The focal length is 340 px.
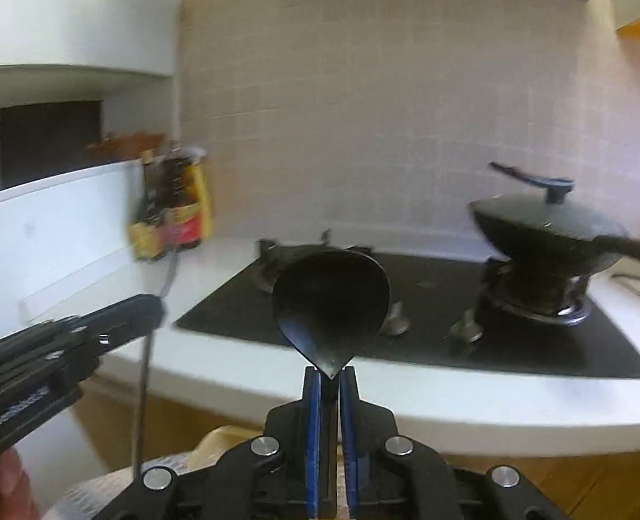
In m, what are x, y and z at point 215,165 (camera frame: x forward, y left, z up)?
(0.923, 0.296, 0.272)

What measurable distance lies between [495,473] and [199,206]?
90.6cm

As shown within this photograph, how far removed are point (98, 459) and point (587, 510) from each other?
104.3 centimetres

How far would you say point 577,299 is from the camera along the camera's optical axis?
493mm

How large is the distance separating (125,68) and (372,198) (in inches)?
28.45

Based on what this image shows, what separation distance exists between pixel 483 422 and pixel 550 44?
86.8cm

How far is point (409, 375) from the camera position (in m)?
0.363

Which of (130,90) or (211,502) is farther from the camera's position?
(130,90)

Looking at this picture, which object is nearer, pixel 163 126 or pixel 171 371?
pixel 171 371

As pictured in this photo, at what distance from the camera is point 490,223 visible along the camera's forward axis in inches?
19.49

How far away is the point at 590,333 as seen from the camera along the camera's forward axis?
1.357 feet

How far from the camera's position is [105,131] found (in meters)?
0.953

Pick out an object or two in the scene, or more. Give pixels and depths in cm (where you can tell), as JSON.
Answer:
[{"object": "black spoon", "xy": [331, 309]}, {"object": "lidded black wok", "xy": [544, 235], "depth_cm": 40.2}]

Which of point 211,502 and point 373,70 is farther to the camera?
point 373,70

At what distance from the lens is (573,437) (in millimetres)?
257

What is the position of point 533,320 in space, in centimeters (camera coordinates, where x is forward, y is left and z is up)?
(46.0, -33.5, -8.8)

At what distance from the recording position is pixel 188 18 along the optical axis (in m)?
0.794

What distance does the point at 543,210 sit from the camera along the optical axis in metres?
0.468
